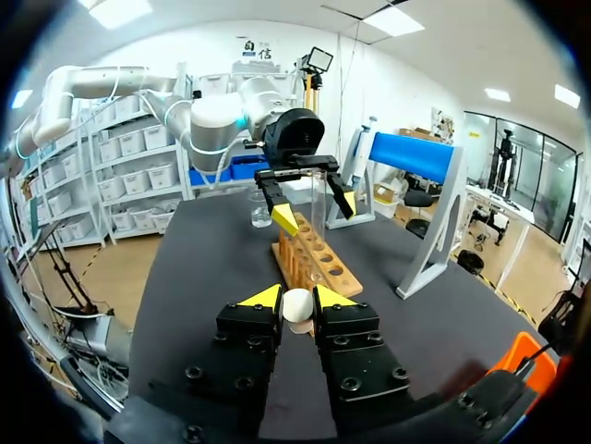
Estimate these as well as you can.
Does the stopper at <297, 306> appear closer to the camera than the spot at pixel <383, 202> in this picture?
Yes.
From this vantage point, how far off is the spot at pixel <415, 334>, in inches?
8.9 inches.
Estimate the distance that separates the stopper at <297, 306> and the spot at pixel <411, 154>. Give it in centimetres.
34.1 centimetres.
